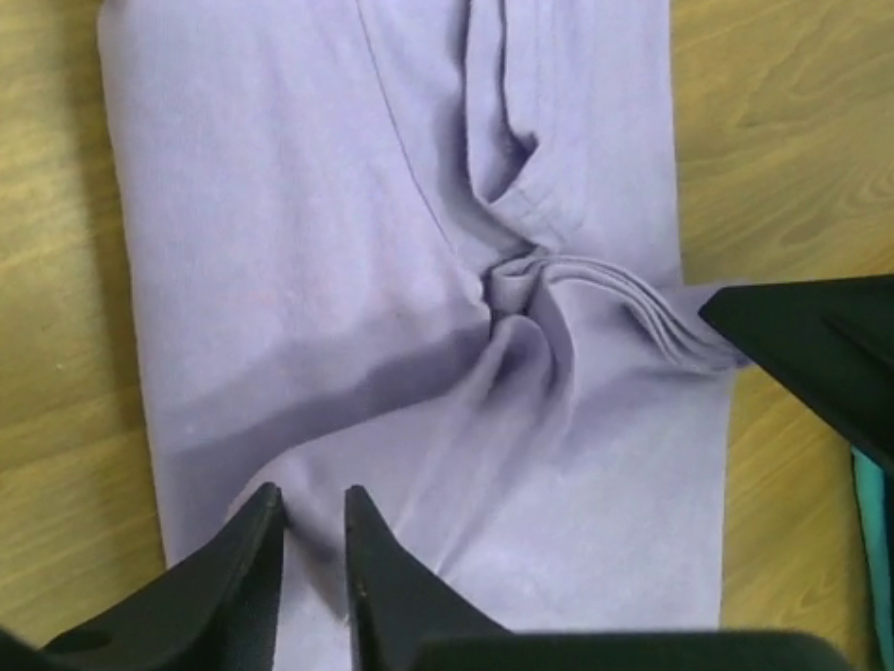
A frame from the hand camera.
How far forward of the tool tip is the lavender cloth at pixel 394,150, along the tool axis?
0.111 metres

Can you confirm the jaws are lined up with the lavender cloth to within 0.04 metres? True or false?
true

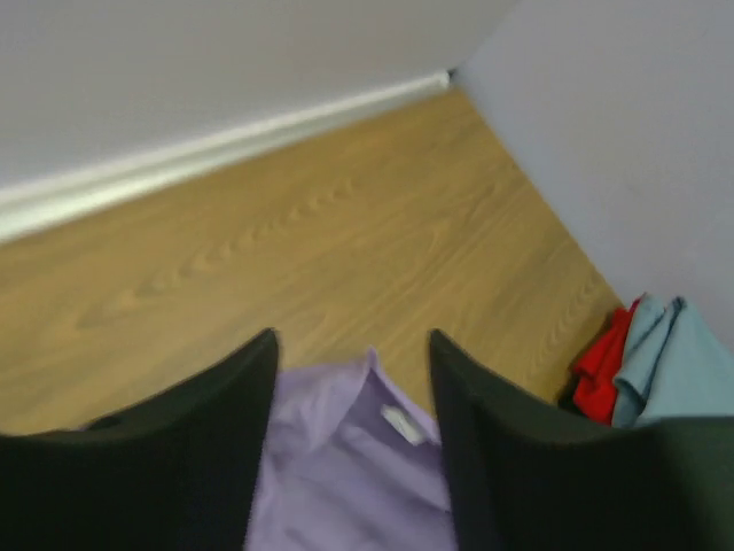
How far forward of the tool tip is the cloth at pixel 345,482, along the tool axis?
0.005 metres

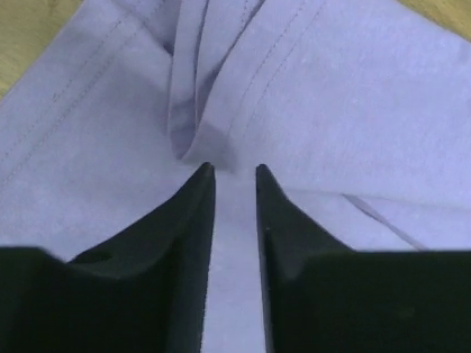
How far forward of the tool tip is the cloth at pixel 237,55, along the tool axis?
0.044 metres

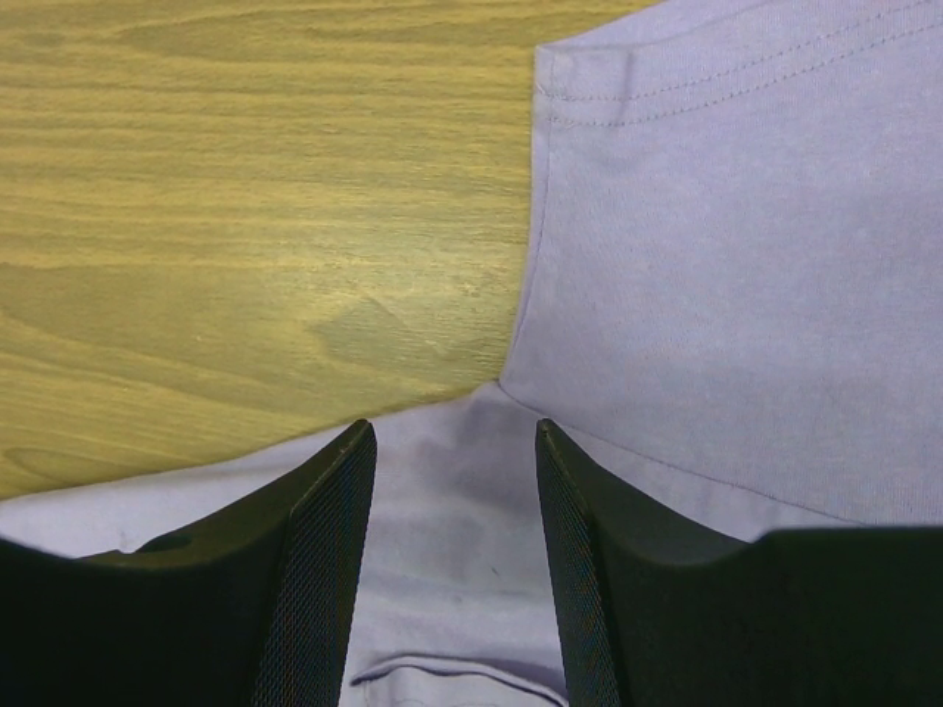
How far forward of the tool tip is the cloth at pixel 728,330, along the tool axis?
0.031 metres

